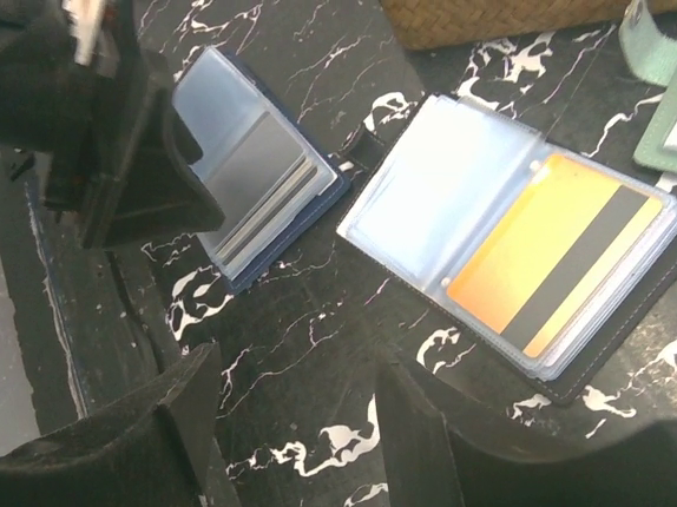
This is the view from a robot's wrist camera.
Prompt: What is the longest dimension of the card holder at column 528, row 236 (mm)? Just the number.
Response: 141

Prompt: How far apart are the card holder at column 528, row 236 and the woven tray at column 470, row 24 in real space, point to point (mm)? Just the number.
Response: 119

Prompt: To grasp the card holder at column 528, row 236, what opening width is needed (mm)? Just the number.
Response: 97

